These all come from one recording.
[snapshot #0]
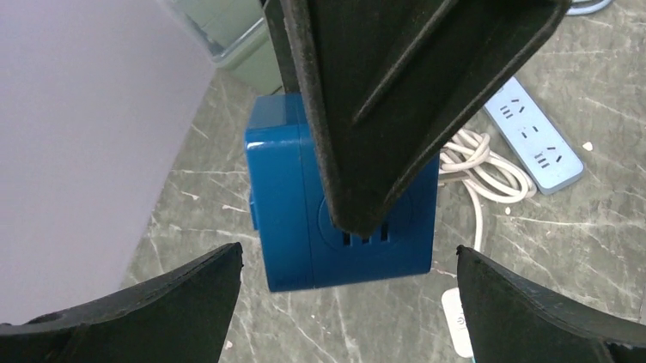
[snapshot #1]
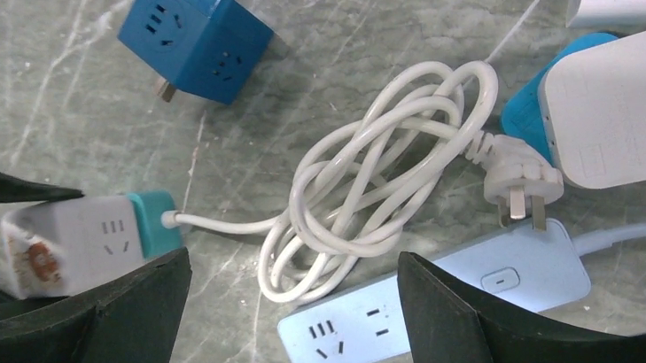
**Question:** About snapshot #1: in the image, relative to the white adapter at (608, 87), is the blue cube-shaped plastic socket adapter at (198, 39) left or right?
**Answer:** Left

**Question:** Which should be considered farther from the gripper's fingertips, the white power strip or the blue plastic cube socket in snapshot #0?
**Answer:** The white power strip

